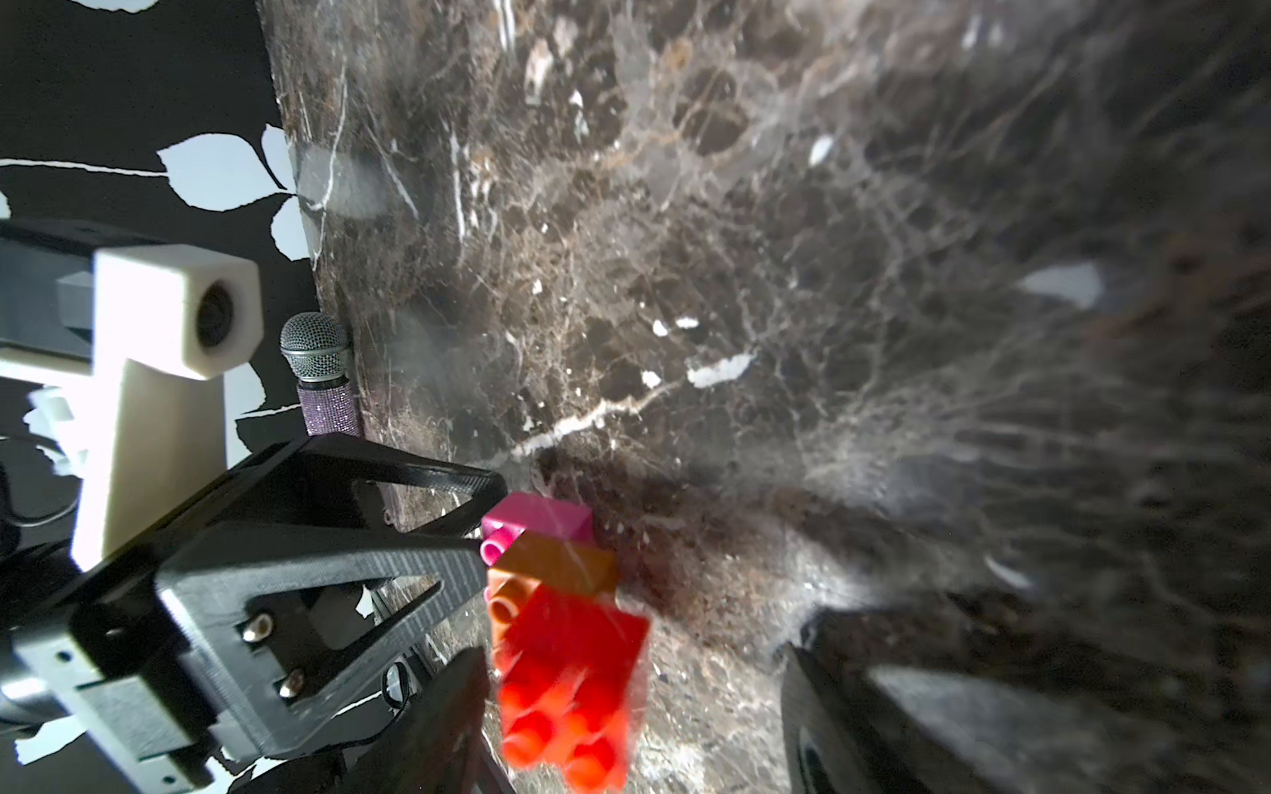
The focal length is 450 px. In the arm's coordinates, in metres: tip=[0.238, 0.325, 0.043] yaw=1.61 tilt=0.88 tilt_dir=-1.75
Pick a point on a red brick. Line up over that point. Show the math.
Red brick: at (570, 673)
Going straight down, the gripper lands at: (726, 595)
Error right in the image ≈ -0.021 m
Error up in the image ≈ -0.017 m
Image right, in the arm's axes = (cos(yaw), sin(yaw)) = (cos(1.61), sin(1.61)) = (-0.039, 0.999)
Image up, in the arm's axes = (-sin(yaw), cos(yaw)) = (-0.999, -0.039)
Move = error right × image right + error up × image up = -0.021 × (-0.039, 0.999) + (-0.017) × (-0.999, -0.039) = (0.018, -0.020) m
Target = tip + move = (0.238, 0.325) + (0.018, -0.020) = (0.256, 0.305) m
Length of the move = √(0.018² + (-0.020)²) = 0.027 m
Lined up to begin with (within 0.02 m)? 0.027 ≥ 0.02, so no
